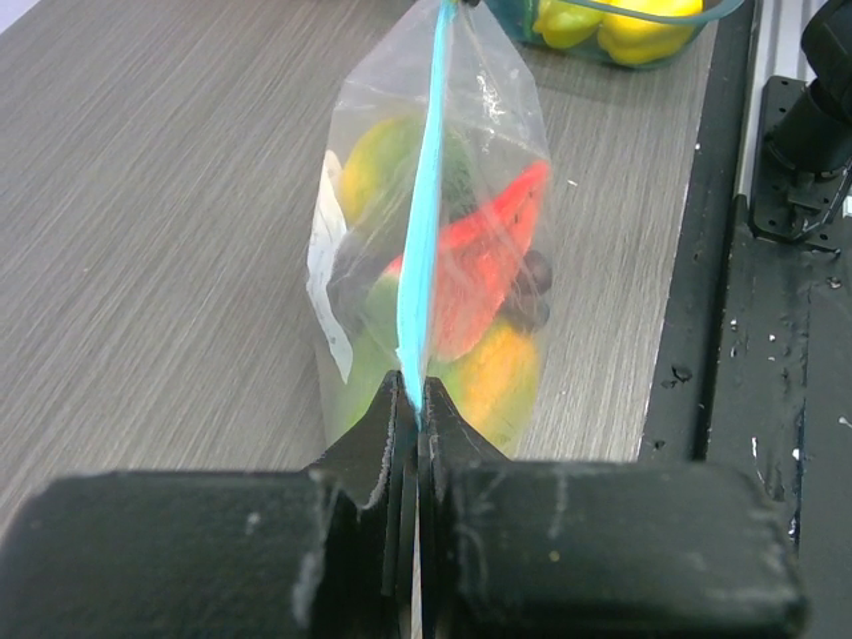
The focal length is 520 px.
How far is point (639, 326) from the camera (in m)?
0.392
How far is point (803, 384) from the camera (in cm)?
36.9
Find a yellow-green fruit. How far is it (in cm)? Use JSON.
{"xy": [563, 25], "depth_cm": 49.5}
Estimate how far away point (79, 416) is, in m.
0.357
